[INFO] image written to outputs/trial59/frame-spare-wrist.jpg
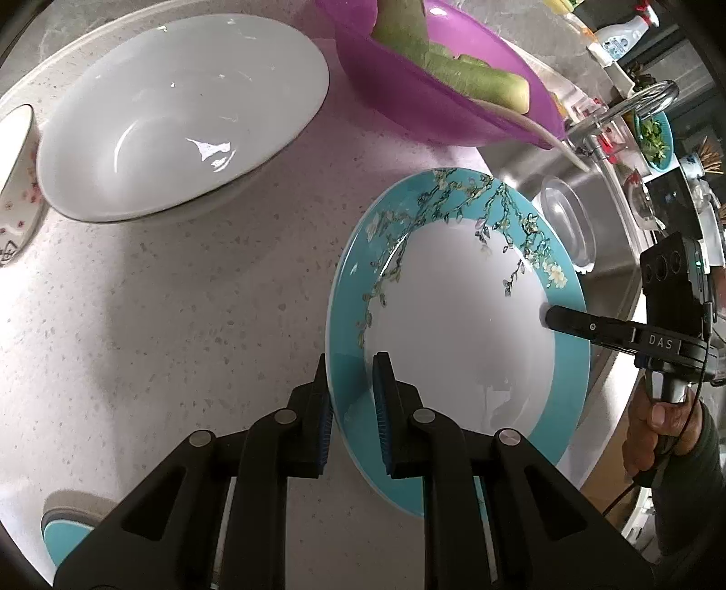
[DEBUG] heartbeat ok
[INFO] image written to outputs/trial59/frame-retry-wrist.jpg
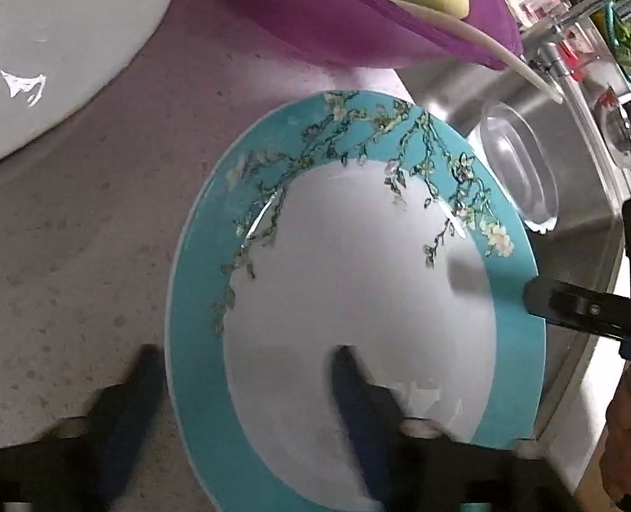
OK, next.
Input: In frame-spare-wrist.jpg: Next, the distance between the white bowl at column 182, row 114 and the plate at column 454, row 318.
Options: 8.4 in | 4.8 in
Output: 8.4 in
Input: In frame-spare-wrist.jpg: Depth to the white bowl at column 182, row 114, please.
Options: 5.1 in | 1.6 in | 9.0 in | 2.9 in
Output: 5.1 in
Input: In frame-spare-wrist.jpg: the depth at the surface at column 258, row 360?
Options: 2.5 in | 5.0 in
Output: 5.0 in
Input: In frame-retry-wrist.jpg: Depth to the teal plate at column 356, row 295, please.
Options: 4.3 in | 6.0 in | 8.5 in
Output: 6.0 in
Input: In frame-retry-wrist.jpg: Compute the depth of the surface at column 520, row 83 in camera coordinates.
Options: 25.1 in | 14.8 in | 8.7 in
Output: 25.1 in
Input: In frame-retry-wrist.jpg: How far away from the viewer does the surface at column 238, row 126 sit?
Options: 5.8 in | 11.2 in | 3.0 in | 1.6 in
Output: 5.8 in
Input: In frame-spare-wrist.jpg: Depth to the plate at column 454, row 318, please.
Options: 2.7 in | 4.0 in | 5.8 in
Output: 5.8 in
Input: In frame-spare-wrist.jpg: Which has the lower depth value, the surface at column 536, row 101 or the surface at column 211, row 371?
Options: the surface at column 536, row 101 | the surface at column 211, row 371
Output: the surface at column 211, row 371
